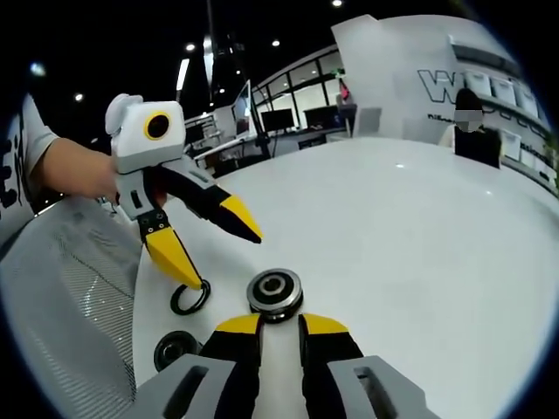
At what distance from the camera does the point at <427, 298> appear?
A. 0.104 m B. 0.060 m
A
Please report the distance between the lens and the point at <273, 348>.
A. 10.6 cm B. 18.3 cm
A
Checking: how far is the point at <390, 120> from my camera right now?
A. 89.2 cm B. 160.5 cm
B
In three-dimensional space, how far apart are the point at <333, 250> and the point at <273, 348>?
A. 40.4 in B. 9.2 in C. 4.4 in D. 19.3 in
C
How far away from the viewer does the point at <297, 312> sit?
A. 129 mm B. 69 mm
A
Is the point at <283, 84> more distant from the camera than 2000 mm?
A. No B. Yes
B
